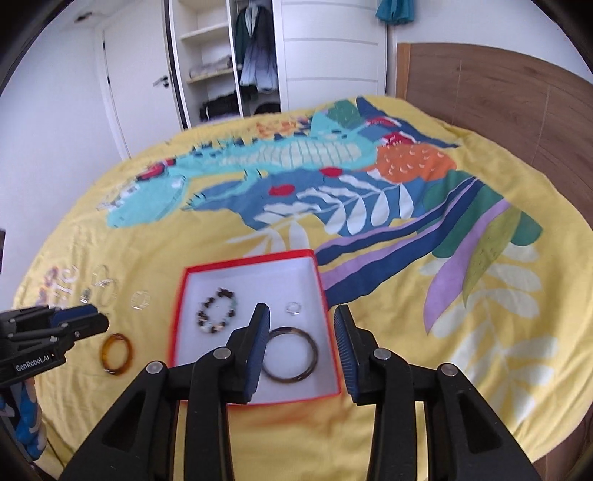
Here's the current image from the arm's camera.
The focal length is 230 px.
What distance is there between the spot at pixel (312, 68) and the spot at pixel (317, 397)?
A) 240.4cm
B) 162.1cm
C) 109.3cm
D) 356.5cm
B
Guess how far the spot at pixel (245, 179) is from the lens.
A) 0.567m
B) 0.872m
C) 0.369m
A
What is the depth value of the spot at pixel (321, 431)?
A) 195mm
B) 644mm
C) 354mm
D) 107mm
A
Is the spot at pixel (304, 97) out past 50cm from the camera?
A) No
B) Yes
B
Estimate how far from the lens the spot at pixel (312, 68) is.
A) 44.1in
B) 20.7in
A
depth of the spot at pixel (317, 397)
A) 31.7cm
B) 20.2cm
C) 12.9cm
B
